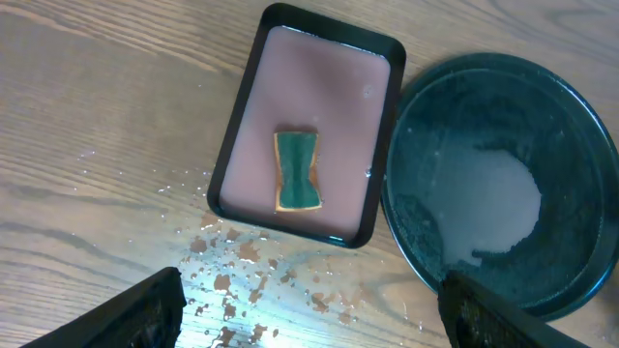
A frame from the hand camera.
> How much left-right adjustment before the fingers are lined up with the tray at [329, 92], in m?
Right by 0.022 m.
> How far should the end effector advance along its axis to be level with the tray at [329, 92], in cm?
About 34.3 cm.
